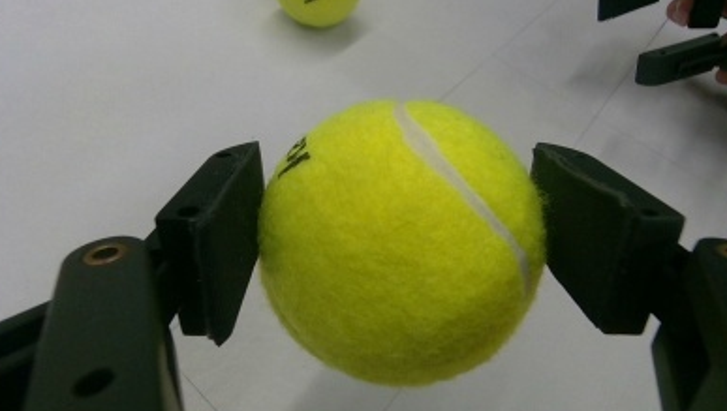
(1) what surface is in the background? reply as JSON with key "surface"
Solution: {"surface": "pale grey-white floor with thin seam lines"}
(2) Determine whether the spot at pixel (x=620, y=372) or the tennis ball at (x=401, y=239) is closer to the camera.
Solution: The tennis ball at (x=401, y=239)
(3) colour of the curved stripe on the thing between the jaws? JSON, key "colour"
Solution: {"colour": "white"}
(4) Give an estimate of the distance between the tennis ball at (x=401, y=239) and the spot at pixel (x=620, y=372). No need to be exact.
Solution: 19 centimeters
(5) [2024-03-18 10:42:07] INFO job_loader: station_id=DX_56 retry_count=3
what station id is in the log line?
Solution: The station id is DX_56.
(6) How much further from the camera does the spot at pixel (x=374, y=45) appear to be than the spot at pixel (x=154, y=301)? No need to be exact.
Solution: 25 centimeters
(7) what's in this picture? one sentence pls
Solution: A dark gripper is holding a yellow-green tennis ball over a pale floor, with another ball and part of a second dark gripper-like tool near the top edge.
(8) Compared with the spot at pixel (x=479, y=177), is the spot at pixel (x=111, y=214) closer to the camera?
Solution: No
